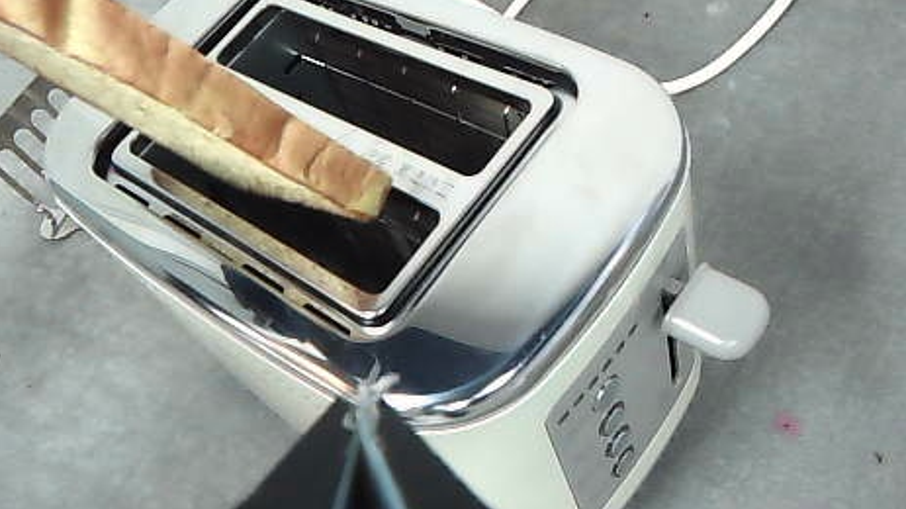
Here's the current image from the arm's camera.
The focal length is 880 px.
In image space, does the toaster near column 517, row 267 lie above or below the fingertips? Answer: above
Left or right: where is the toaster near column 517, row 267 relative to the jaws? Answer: right
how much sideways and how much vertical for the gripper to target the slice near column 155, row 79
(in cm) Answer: left by 5.5cm, up by 3.1cm
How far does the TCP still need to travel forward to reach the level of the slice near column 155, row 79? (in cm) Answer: about 10.8cm
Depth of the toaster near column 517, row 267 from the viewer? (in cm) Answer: about 26.8cm
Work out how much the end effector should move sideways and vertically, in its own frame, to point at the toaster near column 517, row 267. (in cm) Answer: right by 4.4cm, down by 3.1cm
